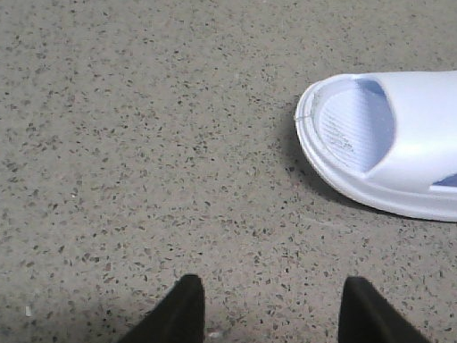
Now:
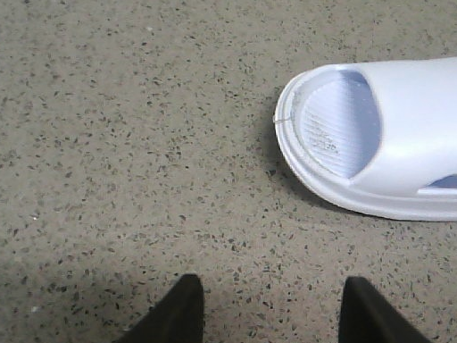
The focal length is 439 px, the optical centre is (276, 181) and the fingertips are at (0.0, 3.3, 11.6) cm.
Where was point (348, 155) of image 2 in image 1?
[363, 155]
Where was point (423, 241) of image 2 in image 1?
[435, 240]
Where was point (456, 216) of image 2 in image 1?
out of view
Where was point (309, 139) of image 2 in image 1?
[327, 137]
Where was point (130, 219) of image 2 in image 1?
[159, 202]
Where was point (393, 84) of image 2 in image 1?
[407, 90]
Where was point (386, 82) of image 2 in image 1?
[401, 88]
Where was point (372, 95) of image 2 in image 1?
[387, 99]
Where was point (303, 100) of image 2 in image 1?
[322, 102]
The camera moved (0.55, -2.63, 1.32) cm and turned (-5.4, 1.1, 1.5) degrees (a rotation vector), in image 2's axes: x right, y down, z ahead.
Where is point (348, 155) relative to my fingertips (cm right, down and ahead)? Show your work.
Same point in image 1: (363, 155)
Lens distortion: small
With the camera's turn undone = (363, 155) rotated by (5.4, -1.1, -1.5) degrees = (354, 111)
Disparity in y = 111 - 155 = -44 px
Pixels from centre = 111 - 181 = -70 px
Depth = (focal length * move down - pixels from centre * move ahead) / disparity = (439 * (-2.63) - (-70) * 1.32) / (-44) = (-1154.57 - (-92.4)) / (-44) = -1062.17 / (-44) = 24.1 cm
Right of the camera = (x - centre x) * depth / focal length = (348 - 276) * 24.1 / 439 = 4.0 cm
Down from the camera = (y - centre y) * depth / focal length = (155 - 181) * 24.1 / 439 = -1.4 cm
Offset = (right, down, depth) - fingertips = (4.0, -1.4, 24.1) - (0.0, 3.3, 11.6) = (4.0, -4.7, 12.5) cm
Between the fingers? no
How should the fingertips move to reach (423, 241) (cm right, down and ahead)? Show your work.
Same point in image 1: (435, 240)
Lens distortion: small
With the camera's turn undone = (435, 240) rotated by (5.4, -1.1, -1.5) degrees = (425, 194)
Disparity in y = 194 - 241 = -47 px
Pixels from centre = 194 - 181 = 13 px
Depth = (focal length * move down - pixels from centre * move ahead) / disparity = (439 * (-2.63) - 13 * 1.32) / (-47) = (-1154.57 - 17.16) / (-47) = -1171.73 / (-47) = 24.9 cm
Right of the camera = (x - centre x) * depth / focal length = (423 - 276) * 24.9 / 439 = 8.3 cm
Down from the camera = (y - centre y) * depth / focal length = (241 - 181) * 24.9 / 439 = 3.4 cm
Offset = (right, down, depth) - fingertips = (8.3, 3.4, 24.9) - (0.0, 3.3, 11.6) = (8.3, 0.1, 13.3) cm
Between the fingers? no
